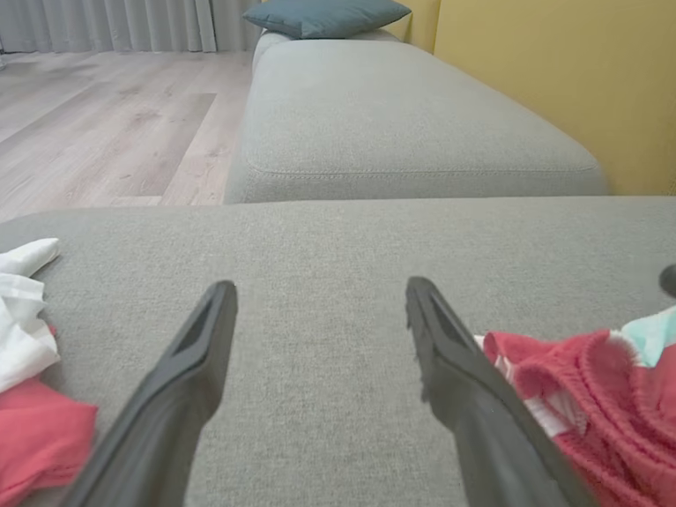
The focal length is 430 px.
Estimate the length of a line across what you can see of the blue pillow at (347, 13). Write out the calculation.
Actual size ≈ 64.9 cm
Edge pixels: (245, 13), (409, 13)
Size in pixels = 409 − 245 = 164 px
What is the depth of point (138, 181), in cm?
134.8
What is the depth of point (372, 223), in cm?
37.7
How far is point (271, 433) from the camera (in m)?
0.20
